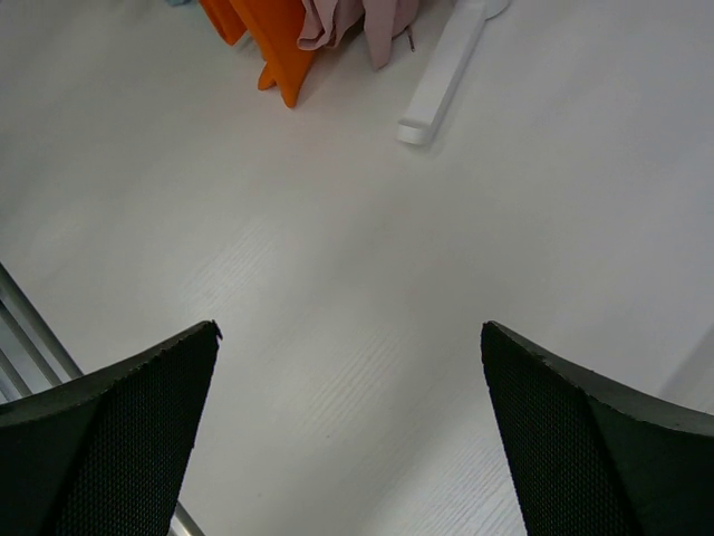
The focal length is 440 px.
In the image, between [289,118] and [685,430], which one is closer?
[685,430]

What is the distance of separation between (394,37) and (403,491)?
0.436 m

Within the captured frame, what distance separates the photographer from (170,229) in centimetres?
44.8

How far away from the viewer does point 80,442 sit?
0.077m

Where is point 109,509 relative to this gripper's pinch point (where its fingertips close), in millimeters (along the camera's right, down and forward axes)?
(-46, 27, -63)

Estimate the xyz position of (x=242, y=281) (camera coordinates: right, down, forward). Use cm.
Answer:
(-11.0, 1.0, 42.0)

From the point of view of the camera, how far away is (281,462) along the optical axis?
374mm

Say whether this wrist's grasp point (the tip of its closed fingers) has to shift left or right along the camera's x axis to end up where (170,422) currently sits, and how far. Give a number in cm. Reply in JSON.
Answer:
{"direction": "left", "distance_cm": 4.5}

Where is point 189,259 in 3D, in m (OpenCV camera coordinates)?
(-0.168, -0.012, 0.436)

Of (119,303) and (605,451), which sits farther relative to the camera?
(119,303)

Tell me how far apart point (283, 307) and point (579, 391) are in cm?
33.8

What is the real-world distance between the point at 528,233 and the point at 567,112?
0.125m

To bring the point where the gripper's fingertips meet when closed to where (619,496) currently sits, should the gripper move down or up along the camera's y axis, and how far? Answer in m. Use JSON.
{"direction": "down", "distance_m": 0.018}

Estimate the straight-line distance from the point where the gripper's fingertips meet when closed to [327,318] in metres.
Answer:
0.250

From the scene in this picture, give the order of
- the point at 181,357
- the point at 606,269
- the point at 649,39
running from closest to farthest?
the point at 181,357 < the point at 606,269 < the point at 649,39

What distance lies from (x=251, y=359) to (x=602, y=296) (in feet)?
1.015

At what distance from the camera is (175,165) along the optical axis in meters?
0.465

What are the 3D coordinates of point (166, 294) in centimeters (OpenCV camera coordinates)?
(-18.8, 2.2, 43.1)

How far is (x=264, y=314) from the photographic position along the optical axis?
408 mm

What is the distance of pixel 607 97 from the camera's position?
1.312ft

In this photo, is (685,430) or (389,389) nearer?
(685,430)

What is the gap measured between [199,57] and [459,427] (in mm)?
475

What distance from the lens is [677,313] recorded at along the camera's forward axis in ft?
1.140

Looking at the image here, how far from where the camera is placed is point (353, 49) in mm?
460

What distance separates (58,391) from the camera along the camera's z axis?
0.089m

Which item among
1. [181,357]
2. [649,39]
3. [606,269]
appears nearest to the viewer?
[181,357]
